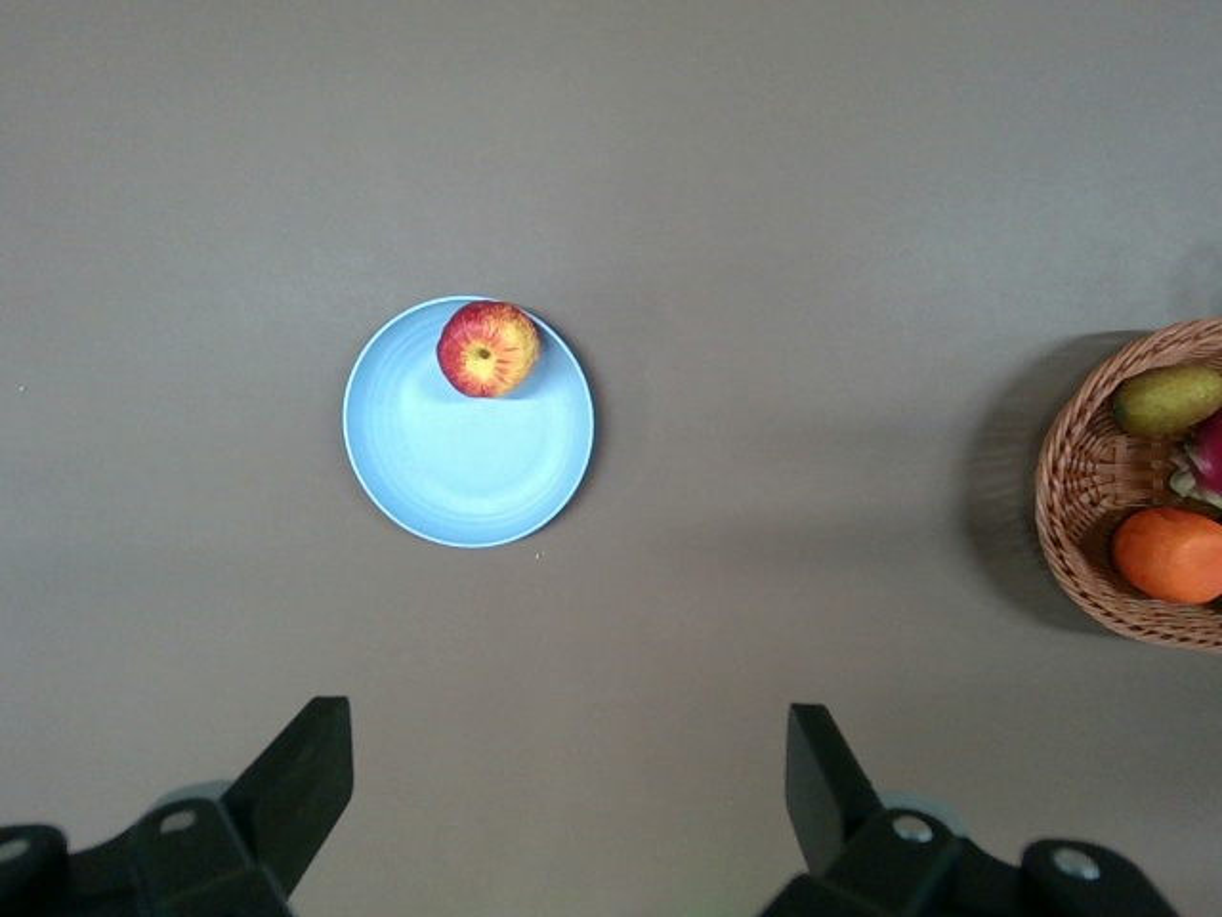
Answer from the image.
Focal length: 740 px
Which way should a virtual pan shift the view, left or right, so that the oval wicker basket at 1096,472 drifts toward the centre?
right

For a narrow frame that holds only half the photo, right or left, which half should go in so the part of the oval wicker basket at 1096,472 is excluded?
left

